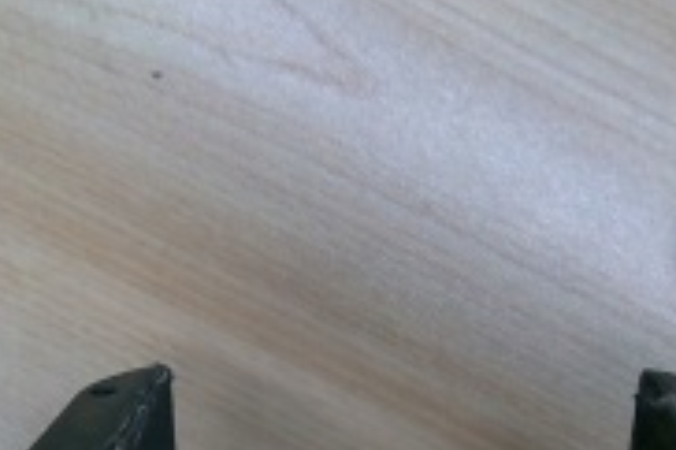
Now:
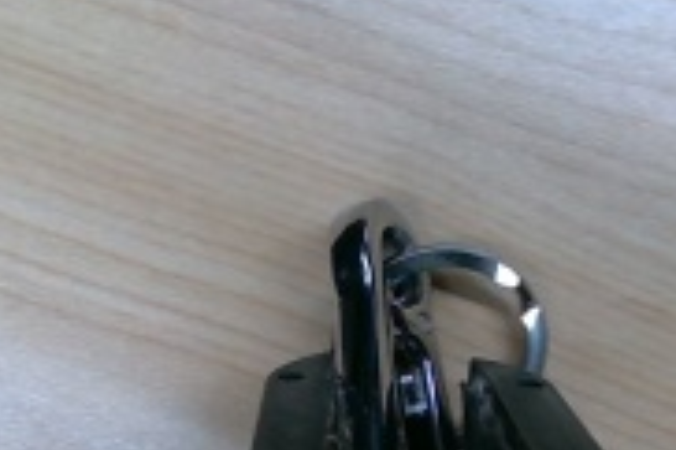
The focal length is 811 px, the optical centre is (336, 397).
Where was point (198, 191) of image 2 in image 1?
[665, 4]
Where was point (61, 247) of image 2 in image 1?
[538, 31]
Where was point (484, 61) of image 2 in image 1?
out of view
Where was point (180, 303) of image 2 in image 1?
[636, 96]
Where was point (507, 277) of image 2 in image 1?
moved
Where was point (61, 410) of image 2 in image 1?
[512, 175]
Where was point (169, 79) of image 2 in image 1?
out of view
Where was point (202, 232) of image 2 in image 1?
[664, 39]
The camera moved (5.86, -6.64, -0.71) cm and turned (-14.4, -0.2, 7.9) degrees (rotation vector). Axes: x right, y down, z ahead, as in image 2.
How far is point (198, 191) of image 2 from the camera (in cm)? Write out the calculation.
Same point in image 1: (665, 4)
Lens distortion: small
Corrected for the turn = (665, 4) rotated by (14.4, 0.2, -7.9) degrees = (647, -344)
Disparity in y = -344 - 191 = -535 px
Pixels from centre = -344 - 397 = -741 px
Depth = (focal length * move down - pixels from centre * move ahead) / disparity = (811 * (-6.64) - (-741) * (-0.71)) / (-535) = (-5385.04 - 526.11) / (-535) = -5911.15 / (-535) = 11.0 cm
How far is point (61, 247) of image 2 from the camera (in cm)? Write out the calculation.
Same point in image 1: (538, 31)
Lens distortion: small
Corrected for the turn = (538, 31) rotated by (14.4, 0.2, -7.9) degrees = (499, -284)
Disparity in y = -284 - 247 = -531 px
Pixels from centre = -284 - 397 = -681 px
Depth = (focal length * move down - pixels from centre * move ahead) / disparity = (811 * (-6.64) - (-681) * (-0.71)) / (-531) = (-5385.04 - 483.51) / (-531) = -5868.55 / (-531) = 11.1 cm
